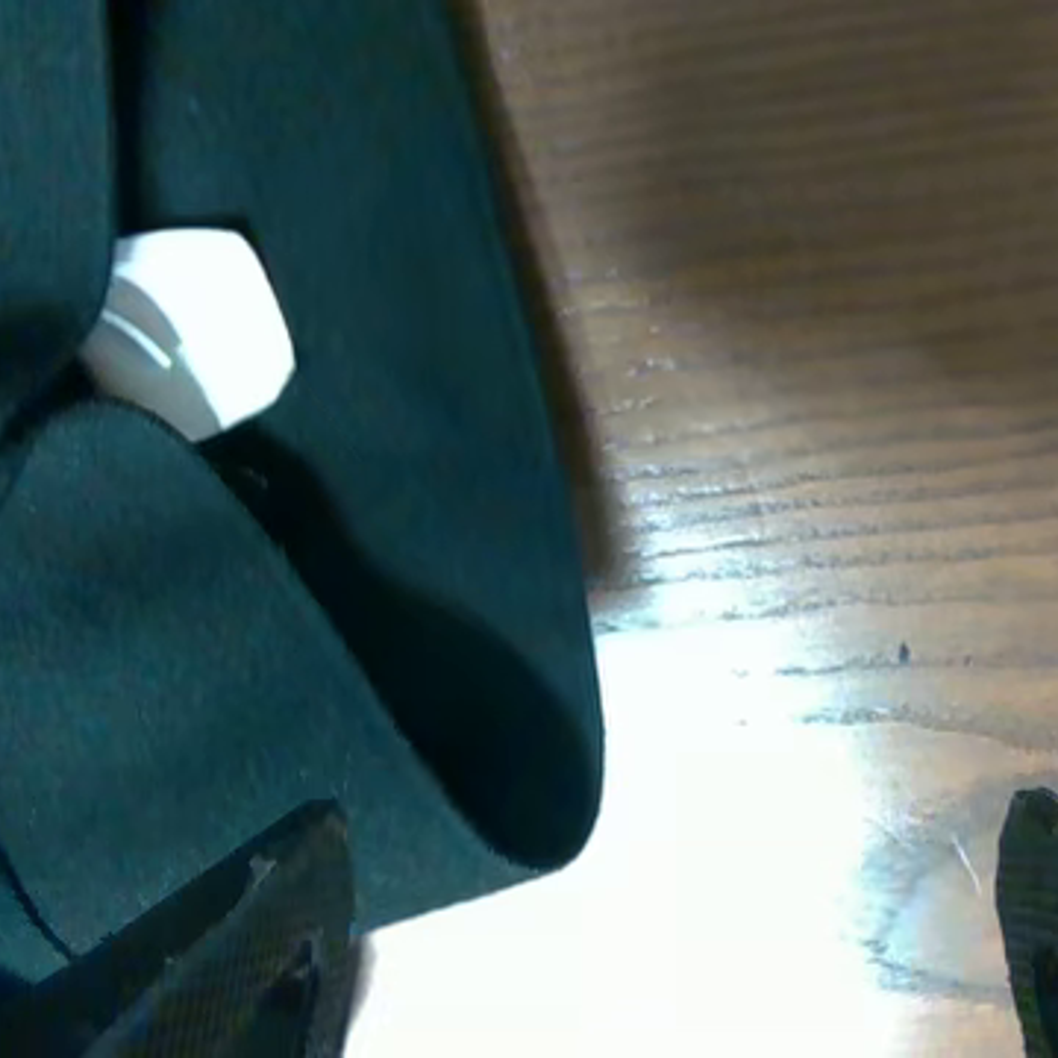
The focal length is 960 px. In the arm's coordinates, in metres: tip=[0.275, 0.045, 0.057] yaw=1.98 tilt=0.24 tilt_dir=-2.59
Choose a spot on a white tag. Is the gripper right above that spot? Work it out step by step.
White tag: pixel (192, 333)
Where the gripper would land: (682, 647)
Error right in the picture ≈ -0.079 m
Error up in the picture ≈ 0.053 m
Picture right, in the arm's axes = (cos(yaw), sin(yaw)) = (cos(1.98), sin(1.98)) = (-0.398, 0.917)
Picture up, in the arm's axes = (-sin(yaw), cos(yaw)) = (-0.917, -0.398)
Move = error right × picture right + error up × picture up = -0.079 × (-0.398, 0.917) + 0.053 × (-0.917, -0.398) = (-0.017, -0.094) m
Target = tip + move = (0.275, 0.045) + (-0.017, -0.094) = (0.258, -0.049) m
Length of the move = √((-0.017)² + (-0.094)²) = 0.096 m
Lined up (within 0.02 m)? 0.096 ≥ 0.02, so no
